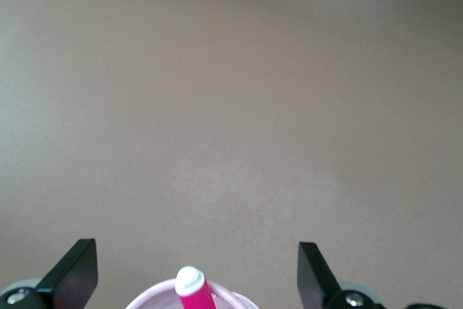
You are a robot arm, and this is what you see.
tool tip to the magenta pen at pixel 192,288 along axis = 6 millimetres.
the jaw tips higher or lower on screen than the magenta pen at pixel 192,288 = Higher.
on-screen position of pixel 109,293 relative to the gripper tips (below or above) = Below.
